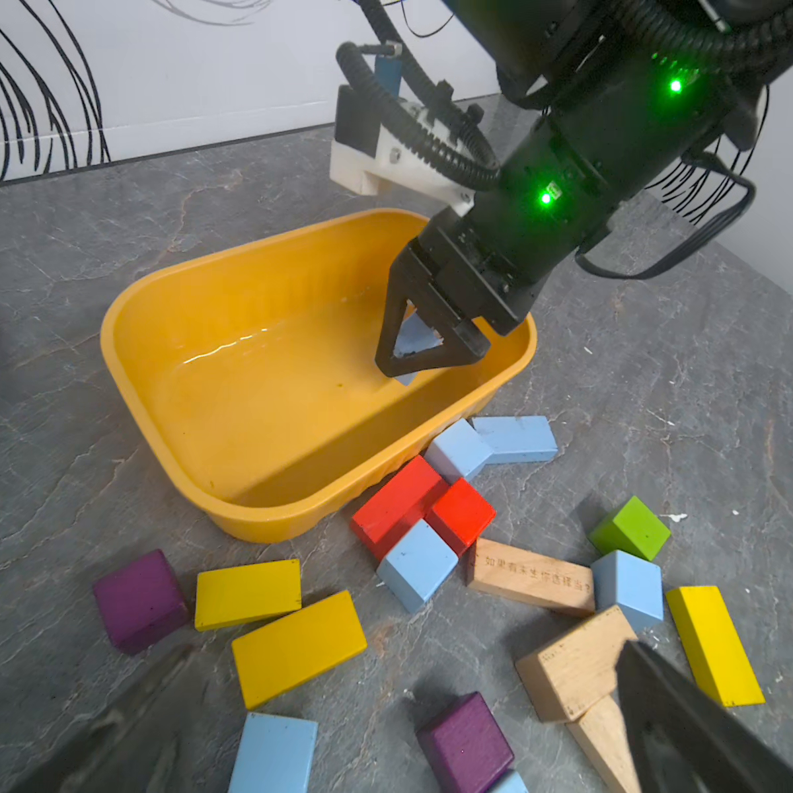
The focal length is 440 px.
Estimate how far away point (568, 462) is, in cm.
33.2
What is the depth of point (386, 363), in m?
0.29
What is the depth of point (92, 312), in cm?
30.8
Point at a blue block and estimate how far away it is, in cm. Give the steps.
Position in the image: (278, 741)
Endpoints: (238, 751), (311, 763)
Size in pixels = sqrt((311 - 238)^2 + (763 - 751)^2) = 74 px
Physical size ≈ 3.0 cm
Distance from the camera = focal length * physical size / size in pixels = 440 * 3.0 / 74 = 17.8 cm
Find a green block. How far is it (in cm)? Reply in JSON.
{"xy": [631, 532], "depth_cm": 27.4}
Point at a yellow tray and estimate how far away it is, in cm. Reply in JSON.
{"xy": [238, 339], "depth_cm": 31.5}
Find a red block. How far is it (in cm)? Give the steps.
Position in the image: (415, 488)
Endpoints: (363, 542), (434, 470)
Size in pixels = sqrt((434 - 363)^2 + (542 - 470)^2) = 101 px
Physical size ≈ 6.1 cm
Distance from the camera = focal length * physical size / size in pixels = 440 * 6.1 / 101 = 26.6 cm
